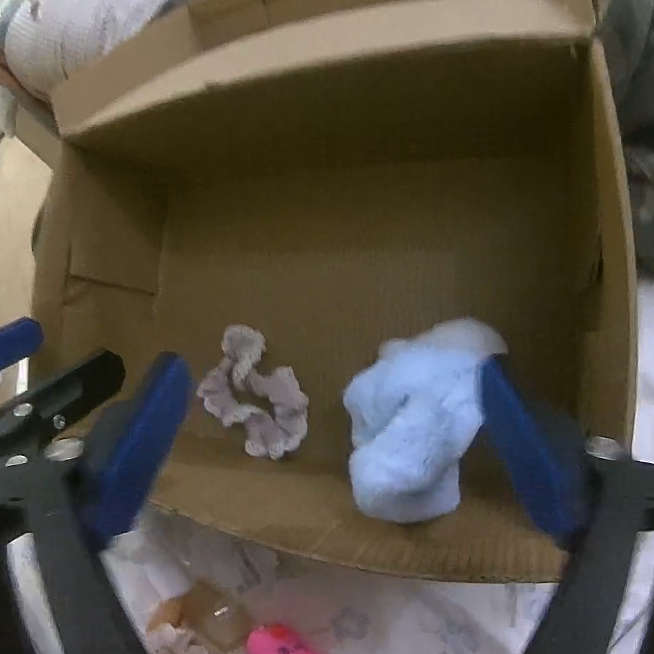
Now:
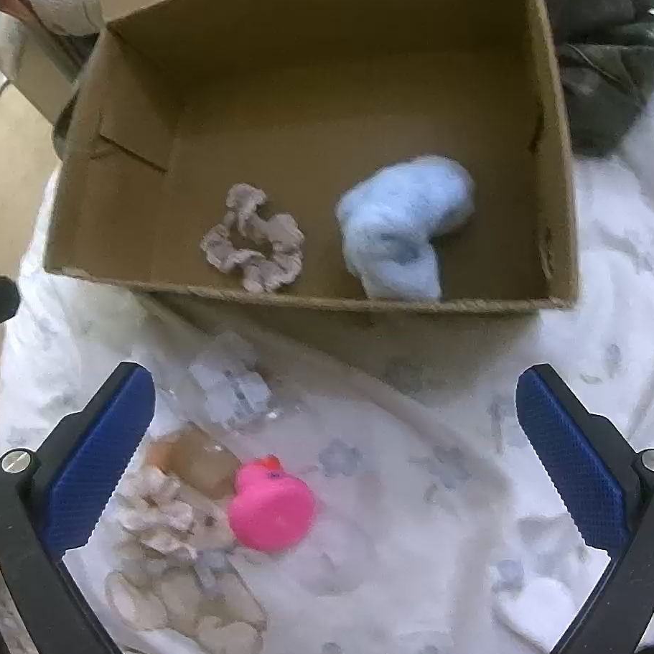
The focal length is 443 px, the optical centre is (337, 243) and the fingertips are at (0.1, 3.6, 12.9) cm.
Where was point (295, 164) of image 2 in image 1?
[298, 303]
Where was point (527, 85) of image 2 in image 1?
[578, 221]
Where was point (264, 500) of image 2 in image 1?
out of view
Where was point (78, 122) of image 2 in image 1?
[42, 266]
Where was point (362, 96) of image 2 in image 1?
[373, 218]
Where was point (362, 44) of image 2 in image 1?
[371, 152]
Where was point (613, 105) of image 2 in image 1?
out of view
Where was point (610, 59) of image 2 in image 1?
out of view
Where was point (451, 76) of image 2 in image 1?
[482, 193]
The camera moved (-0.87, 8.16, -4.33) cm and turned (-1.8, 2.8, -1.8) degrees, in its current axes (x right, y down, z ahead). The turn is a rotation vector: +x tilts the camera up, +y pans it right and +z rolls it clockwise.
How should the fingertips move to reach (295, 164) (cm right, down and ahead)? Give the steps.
Match in image 1: (298, 303)
Lens distortion: small
Corrected for the turn = (298, 303) rotated by (1.8, -2.8, 1.8) degrees = (275, 288)
Shift in y = 288 - 164 = 124 px
Pixels from centre = 288 - 243 = 45 px
Depth = (focal length * move down - pixels from centre * move ahead) / shift = (443 * 8.16 - 45 * (-4.33)) / 124 = (3614.88 - (-194.85)) / 124 = 3809.73 / 124 = 30.7 cm
Right of the camera = (x - centre x) * depth / focal length = (295 - 337) * 30.7 / 443 = -2.9 cm
Down from the camera = (y - centre y) * depth / focal length = (164 - 243) * 30.7 / 443 = -5.5 cm
From the fingertips = (right, down, depth) - fingertips = (-2.9, -5.5, 30.7) - (0.1, 3.6, 12.9) = (-3.0, -9.1, 17.8) cm
Would closing now pinch that exact spot? no
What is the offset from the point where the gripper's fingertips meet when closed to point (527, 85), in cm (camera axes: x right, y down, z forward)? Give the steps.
Match in image 1: (578, 221)
Lens distortion: too large to triangulate
Estimated depth ~ 24.5 cm
Right of the camera ~ 11.8 cm
Down from the camera ~ -9.8 cm
From the fingertips = (right, down, depth) - fingertips = (11.8, -9.8, 24.5) - (0.1, 3.6, 12.9) = (11.7, -13.4, 11.6) cm
Would closing now pinch that exact spot? no
